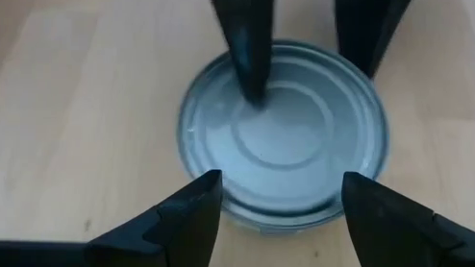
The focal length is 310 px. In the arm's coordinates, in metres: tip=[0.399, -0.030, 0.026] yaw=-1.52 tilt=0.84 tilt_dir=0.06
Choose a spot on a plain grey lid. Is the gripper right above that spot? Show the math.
Plain grey lid: at (285, 138)
Spot straight below the gripper: (281, 191)
Gap right in the picture ≈ 0.002 m
Gap up in the picture ≈ 0.022 m
Picture right, in the arm's axes = (cos(yaw), sin(yaw)) = (cos(-1.52), sin(-1.52)) = (0.051, -0.999)
Picture up, in the arm's axes = (-sin(yaw), cos(yaw)) = (0.999, 0.051)
Move = gap right · picture right + gap up · picture up = 0.002 · (0.051, -0.999) + 0.022 · (0.999, 0.051) = (0.022, -0.001) m
Goal = tip + move = (0.399, -0.030) + (0.022, -0.001) = (0.421, -0.031) m
Distance to move = √(0.022² + (-0.001)²) = 0.022 m
Lined up (within 0.02 m)? 0.022 ≥ 0.02, so no
